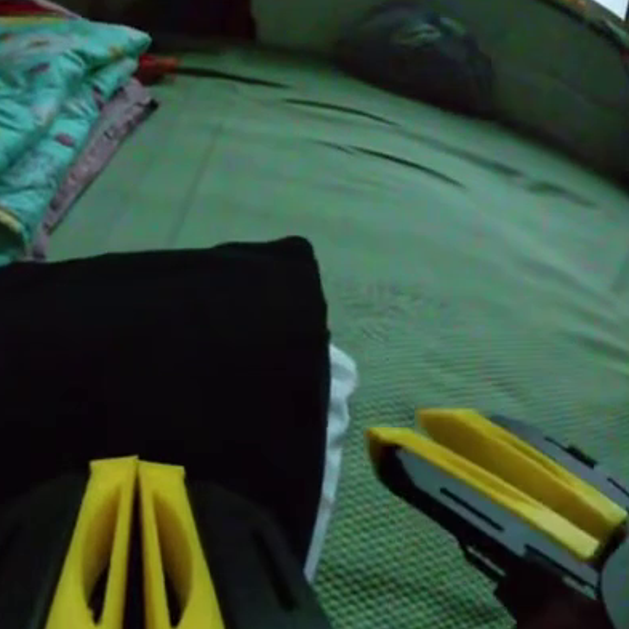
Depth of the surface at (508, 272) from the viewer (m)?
0.562
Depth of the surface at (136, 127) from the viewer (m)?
0.659
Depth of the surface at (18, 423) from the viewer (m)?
0.180
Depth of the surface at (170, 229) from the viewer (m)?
0.465
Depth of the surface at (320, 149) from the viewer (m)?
0.693
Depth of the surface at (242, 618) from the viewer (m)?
0.066
